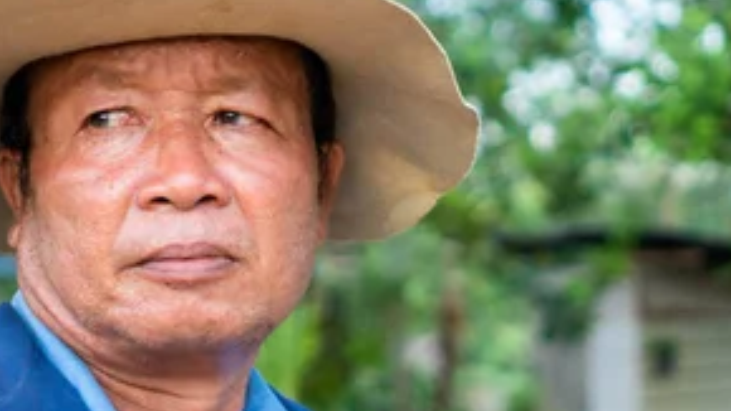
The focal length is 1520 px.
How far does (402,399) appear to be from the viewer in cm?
1186

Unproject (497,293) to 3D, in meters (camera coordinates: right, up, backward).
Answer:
(1.24, -0.82, -14.24)

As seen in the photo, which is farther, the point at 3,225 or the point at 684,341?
the point at 684,341

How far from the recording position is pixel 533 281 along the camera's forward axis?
48.7 feet

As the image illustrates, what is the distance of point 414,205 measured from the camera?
2287mm

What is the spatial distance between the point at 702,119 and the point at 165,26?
792 centimetres

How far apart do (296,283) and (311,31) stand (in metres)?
0.32

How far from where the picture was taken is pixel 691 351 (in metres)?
17.1

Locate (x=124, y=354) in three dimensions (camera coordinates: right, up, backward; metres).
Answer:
(-0.28, -0.17, -1.75)

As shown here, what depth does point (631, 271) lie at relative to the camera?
1556 cm

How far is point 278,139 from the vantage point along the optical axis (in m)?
1.83

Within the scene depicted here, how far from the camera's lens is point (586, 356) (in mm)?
15912

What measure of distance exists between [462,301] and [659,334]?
4012 millimetres

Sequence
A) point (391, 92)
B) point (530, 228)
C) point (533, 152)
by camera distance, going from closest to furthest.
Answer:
point (391, 92) < point (533, 152) < point (530, 228)

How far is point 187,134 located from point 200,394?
0.32m

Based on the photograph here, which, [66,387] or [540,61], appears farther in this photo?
[540,61]

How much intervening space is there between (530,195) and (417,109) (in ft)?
35.9

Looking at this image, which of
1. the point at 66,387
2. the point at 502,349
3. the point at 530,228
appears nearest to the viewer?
the point at 66,387

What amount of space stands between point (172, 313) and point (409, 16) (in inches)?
18.6

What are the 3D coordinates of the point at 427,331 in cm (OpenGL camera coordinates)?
(55, -113, -1367)

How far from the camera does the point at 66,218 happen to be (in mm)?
1746

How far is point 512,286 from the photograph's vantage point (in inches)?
568

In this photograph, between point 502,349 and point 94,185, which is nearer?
point 94,185
